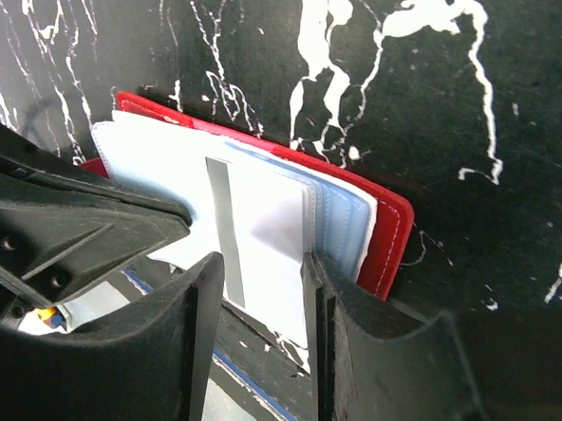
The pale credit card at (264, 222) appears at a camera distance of 155 mm.
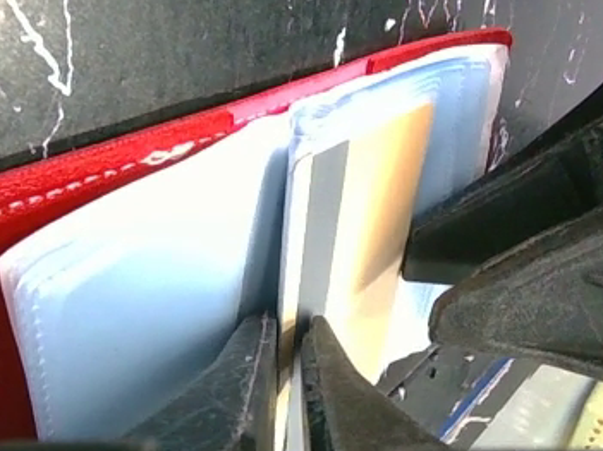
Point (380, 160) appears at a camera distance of 149 mm.
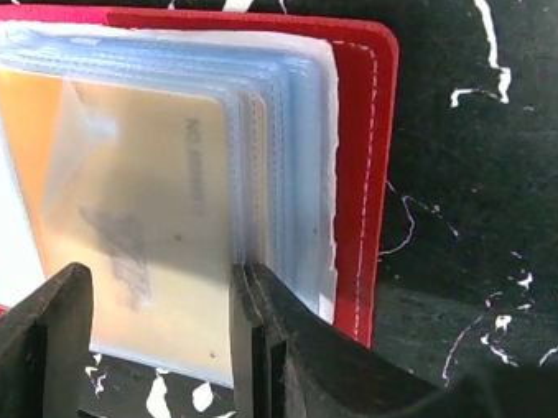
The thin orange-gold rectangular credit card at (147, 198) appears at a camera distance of 142 mm.
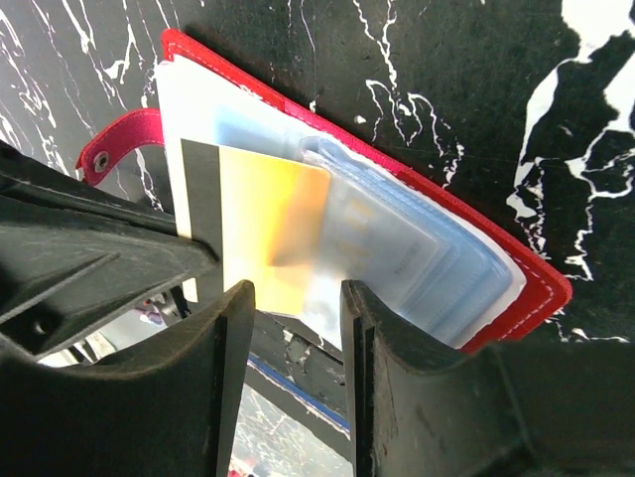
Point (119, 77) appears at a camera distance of 186 mm.
